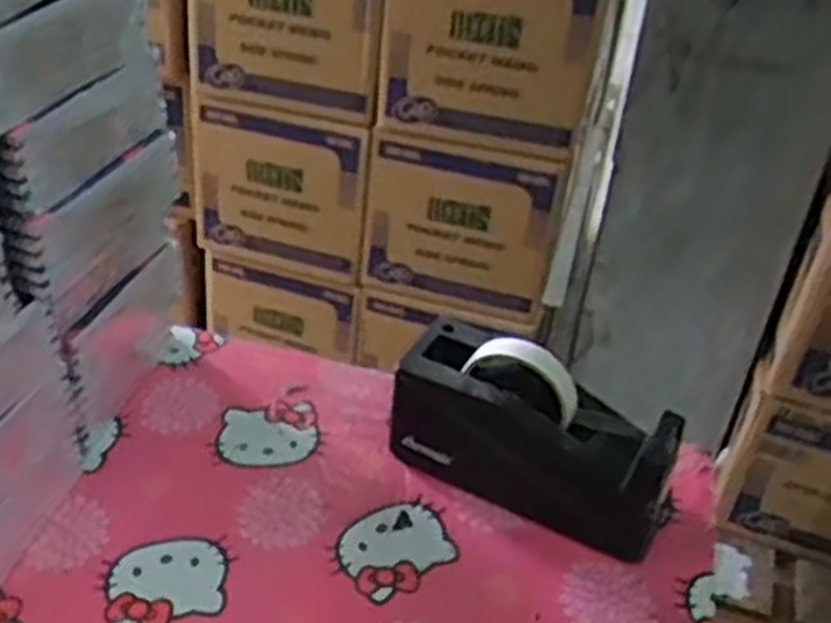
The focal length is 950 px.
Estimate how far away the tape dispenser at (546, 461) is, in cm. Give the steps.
Edges: (394, 381), (673, 506)
Actual span ~ 22.3 cm
Span in pixels = sqrt((673 - 394)**2 + (506 - 381)**2) = 306 px
Distance = focal length * actual span / span in pixels = 950 * 22.3 / 306 = 69.2 cm
